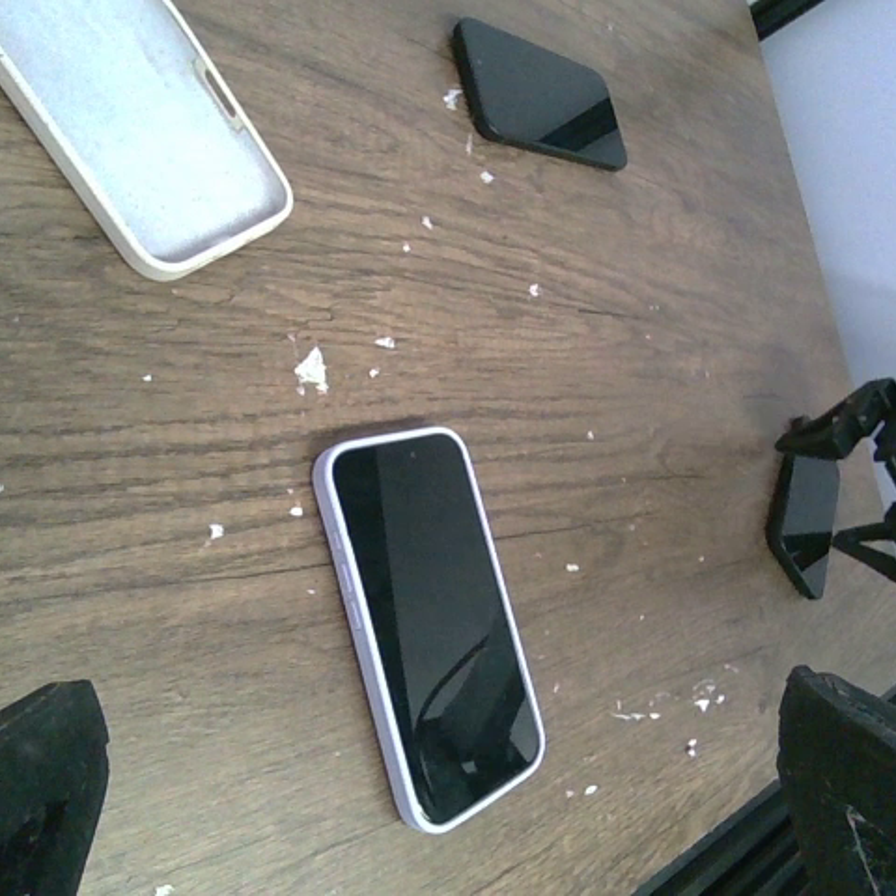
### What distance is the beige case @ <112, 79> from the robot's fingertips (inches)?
That's about 10.4 inches.

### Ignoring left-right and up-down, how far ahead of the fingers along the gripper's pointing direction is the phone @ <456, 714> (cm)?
14.6 centimetres forward.

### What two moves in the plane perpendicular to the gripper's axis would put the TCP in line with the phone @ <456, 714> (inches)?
It's 0.3 inches right and 5.6 inches down in the gripper's frame.

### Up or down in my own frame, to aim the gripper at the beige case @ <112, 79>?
You'd move up.

